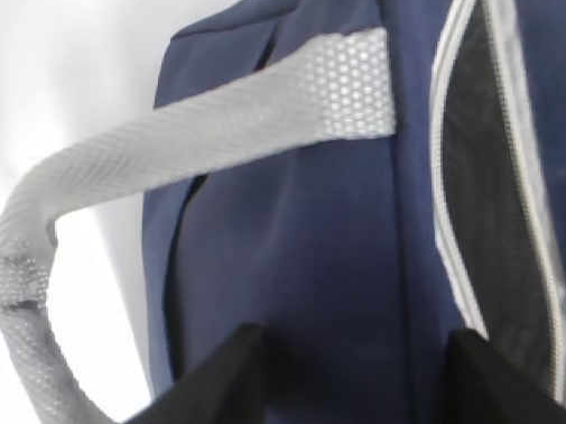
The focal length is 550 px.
Question: What left-right shift would put the TCP in line with the grey strap handle at (328,93), in cm?
Answer: About 0.7 cm left.

Question: does the bag at (392,217) fall within 6 cm of gripper tips
Yes or no?
Answer: Yes

